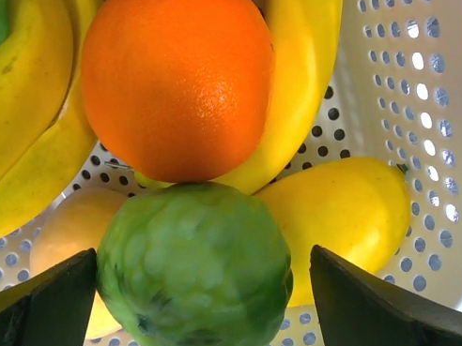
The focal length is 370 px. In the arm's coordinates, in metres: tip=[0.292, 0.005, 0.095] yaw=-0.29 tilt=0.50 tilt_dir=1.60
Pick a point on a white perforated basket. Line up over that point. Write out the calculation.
White perforated basket: at (413, 95)
Where the gripper would land: (203, 257)
Offset right in the picture: about 0.078 m
Offset up in the picture: about 0.061 m
Picture right, in the arm's axes = (cos(yaw), sin(yaw)) = (cos(-0.29), sin(-0.29)) = (0.958, -0.286)
Picture up, in the arm's axes = (-sin(yaw), cos(yaw)) = (0.286, 0.958)
Move = offset right * picture right + offset up * picture up = 0.078 * (0.958, -0.286) + 0.061 * (0.286, 0.958) = (0.092, 0.036) m
Target = tip + move = (0.292, 0.005) + (0.092, 0.036) = (0.384, 0.041) m
Distance to move = sqrt(0.092^2 + 0.036^2) = 0.099 m
Lined up to begin with (within 0.02 m)? 0.099 >= 0.02, so no
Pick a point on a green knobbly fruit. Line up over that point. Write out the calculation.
Green knobbly fruit: at (194, 273)
Where the gripper would land: (203, 257)
Offset right in the picture: about 0.004 m
Offset up in the picture: about 0.014 m (measured in the arm's xy plane; from this camera angle, the point appears below the landing spot)
Picture right, in the arm's axes = (cos(yaw), sin(yaw)) = (cos(-0.29), sin(-0.29)) = (0.958, -0.286)
Picture up, in the arm's axes = (-sin(yaw), cos(yaw)) = (0.286, 0.958)
Move = offset right * picture right + offset up * picture up = 0.004 * (0.958, -0.286) + 0.014 * (0.286, 0.958) = (0.008, 0.012) m
Target = tip + move = (0.292, 0.005) + (0.008, 0.012) = (0.300, 0.017) m
Distance to move = sqrt(0.008^2 + 0.012^2) = 0.014 m
Lined up to begin with (within 0.02 m)? 0.014 < 0.02, so yes
